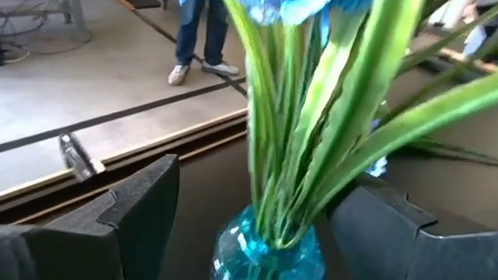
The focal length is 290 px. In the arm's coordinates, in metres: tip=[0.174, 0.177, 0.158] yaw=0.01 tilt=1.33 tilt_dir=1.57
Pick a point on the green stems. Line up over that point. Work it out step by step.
Green stems: pixel (335, 139)
Going straight down, the gripper lands at: (252, 170)
Gap right in the image ~ 0.018 m
Gap up in the image ~ -0.018 m (measured parallel to the ground, though from here the point appears above the landing spot)
Image right, in the arm's axes = (cos(yaw), sin(yaw)) = (cos(0.01), sin(0.01)) = (1.000, 0.010)
Image up, in the arm's axes = (-sin(yaw), cos(yaw)) = (-0.010, 1.000)
Move = gap right * image right + gap up * image up = 0.018 * (1.000, 0.010) + (-0.018) * (-0.010, 1.000) = (0.018, -0.018) m
Goal = tip + move = (0.174, 0.177) + (0.018, -0.018) = (0.192, 0.159) m
Length of the move = sqrt(0.018**2 + (-0.018)**2) = 0.025 m
Lined up before moving (within 0.02 m)? 0.025 >= 0.02, so no
